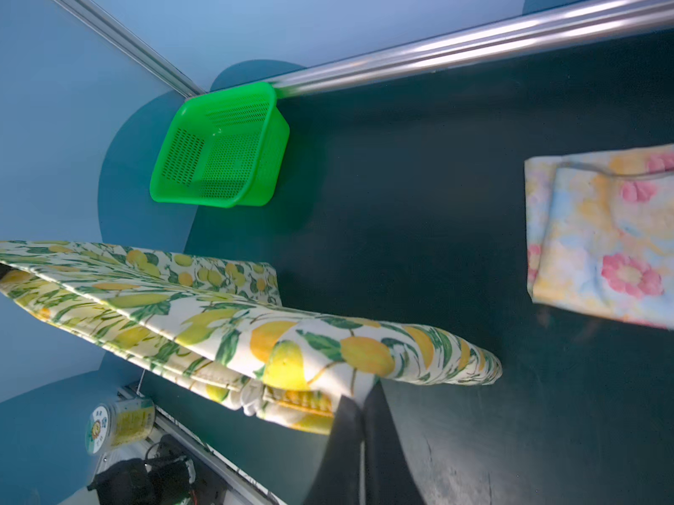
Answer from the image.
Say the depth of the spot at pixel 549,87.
Its depth is about 0.402m.
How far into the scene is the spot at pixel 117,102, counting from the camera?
It's about 0.646m away.
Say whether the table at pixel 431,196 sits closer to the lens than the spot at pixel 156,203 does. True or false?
True.
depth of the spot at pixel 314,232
Depth: 0.558m.
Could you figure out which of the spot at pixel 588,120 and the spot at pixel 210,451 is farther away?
The spot at pixel 210,451 is farther.
